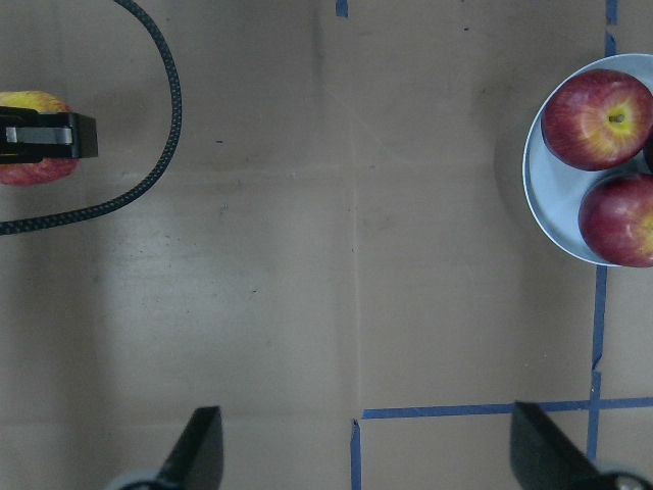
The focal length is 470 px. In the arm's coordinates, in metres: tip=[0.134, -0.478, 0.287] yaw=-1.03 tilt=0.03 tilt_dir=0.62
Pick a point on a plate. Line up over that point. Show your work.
Plate: pixel (556, 186)
Where the gripper would land: (343, 280)
Gap right in the picture ≈ 0.193 m
Gap up in the picture ≈ 0.085 m
Picture right, in the arm's axes = (cos(yaw), sin(yaw)) = (cos(-1.03), sin(-1.03)) = (0.515, -0.857)
Picture up, in the arm's axes = (-sin(yaw), cos(yaw)) = (0.857, 0.515)
Move = gap right · picture right + gap up · picture up = 0.193 · (0.515, -0.857) + 0.085 · (0.857, 0.515) = (0.172, -0.122) m
Target = tip + move = (0.134, -0.478) + (0.172, -0.122) = (0.306, -0.600) m
Length of the move = √(0.172² + (-0.122)²) = 0.211 m
Already lined up (within 0.02 m)? 0.211 ≥ 0.02, so no
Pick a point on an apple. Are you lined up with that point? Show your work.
Apple: pixel (597, 117)
Where the gripper would land: (343, 280)
Gap right in the picture ≈ 0.191 m
Gap up in the picture ≈ 0.133 m
Picture right, in the arm's axes = (cos(yaw), sin(yaw)) = (cos(-1.03), sin(-1.03)) = (0.515, -0.857)
Picture up, in the arm's axes = (-sin(yaw), cos(yaw)) = (0.857, 0.515)
Move = gap right · picture right + gap up · picture up = 0.191 · (0.515, -0.857) + 0.133 · (0.857, 0.515) = (0.212, -0.095) m
Target = tip + move = (0.134, -0.478) + (0.212, -0.095) = (0.346, -0.573) m
Length of the move = √(0.212² + (-0.095)²) = 0.232 m
Lined up (within 0.02 m)? 0.232 ≥ 0.02, so no
